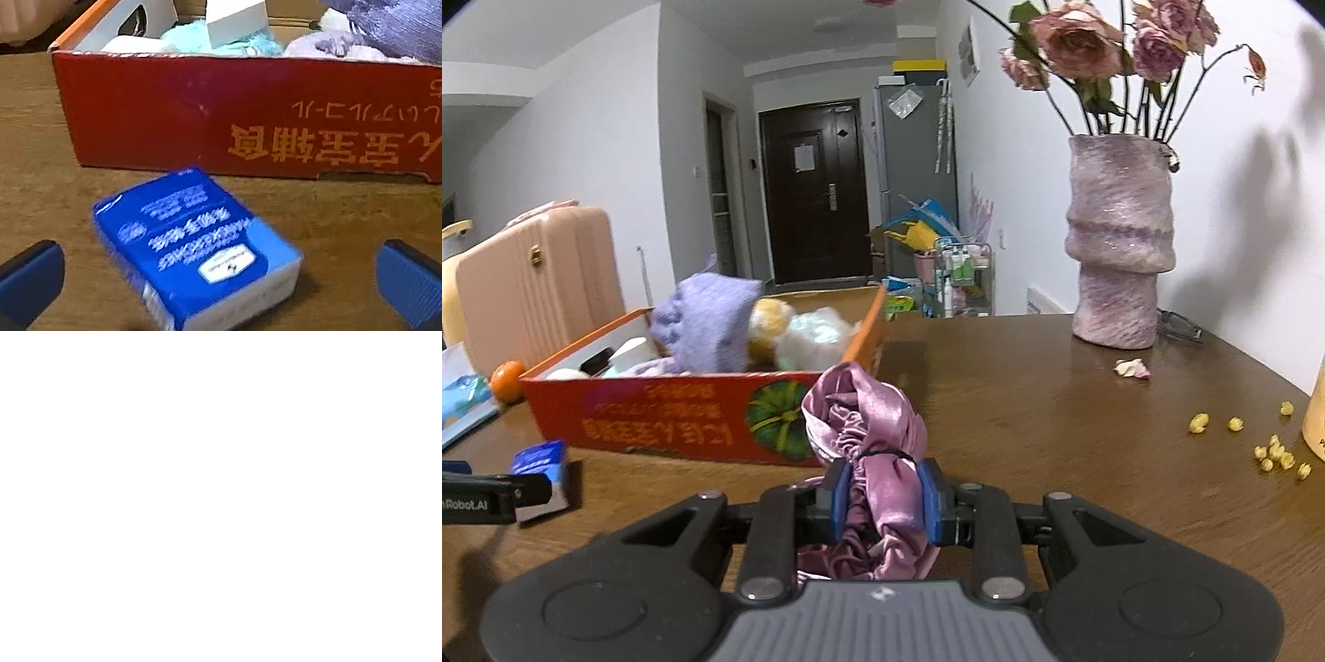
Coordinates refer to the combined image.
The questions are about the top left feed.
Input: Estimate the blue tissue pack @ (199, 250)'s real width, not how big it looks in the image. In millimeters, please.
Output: 55 mm
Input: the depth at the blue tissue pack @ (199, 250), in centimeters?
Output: 17.4 cm
